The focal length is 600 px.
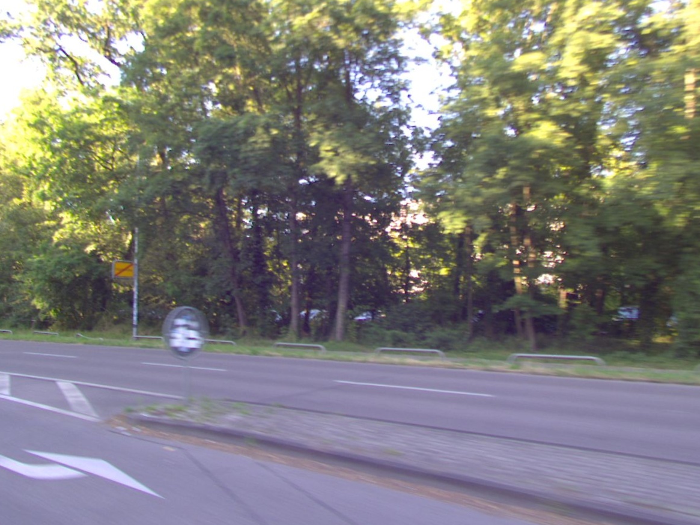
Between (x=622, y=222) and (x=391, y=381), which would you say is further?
(x=622, y=222)

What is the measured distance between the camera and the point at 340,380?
11529 millimetres

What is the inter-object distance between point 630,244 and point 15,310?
32.3 meters

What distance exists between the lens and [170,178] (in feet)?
79.4

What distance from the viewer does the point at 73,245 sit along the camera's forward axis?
28.1 metres

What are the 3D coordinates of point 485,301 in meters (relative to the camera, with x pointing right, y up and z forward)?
(6.73, -1.94, 30.33)

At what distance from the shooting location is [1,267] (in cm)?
4068

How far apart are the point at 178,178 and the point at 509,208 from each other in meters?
11.7

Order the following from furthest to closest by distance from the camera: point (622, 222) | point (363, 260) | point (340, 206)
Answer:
point (363, 260), point (340, 206), point (622, 222)

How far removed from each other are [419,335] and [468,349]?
1888 mm

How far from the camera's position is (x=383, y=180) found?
21.4 m

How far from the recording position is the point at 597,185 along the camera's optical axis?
16586 mm

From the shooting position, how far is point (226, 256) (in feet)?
84.6

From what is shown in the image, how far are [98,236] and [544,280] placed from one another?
21369 millimetres

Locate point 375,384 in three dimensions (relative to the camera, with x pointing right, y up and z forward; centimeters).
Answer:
(46, -219, 1104)

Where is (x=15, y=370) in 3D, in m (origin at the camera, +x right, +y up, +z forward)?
(-8.02, -2.50, 13.90)

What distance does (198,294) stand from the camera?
25.7m

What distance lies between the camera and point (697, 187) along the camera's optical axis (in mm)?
12673

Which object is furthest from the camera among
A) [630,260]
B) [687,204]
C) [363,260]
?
[363,260]

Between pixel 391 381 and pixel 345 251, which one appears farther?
pixel 345 251

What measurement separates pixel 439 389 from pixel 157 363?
828 centimetres

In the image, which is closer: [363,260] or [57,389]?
[57,389]

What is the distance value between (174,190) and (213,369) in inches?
343
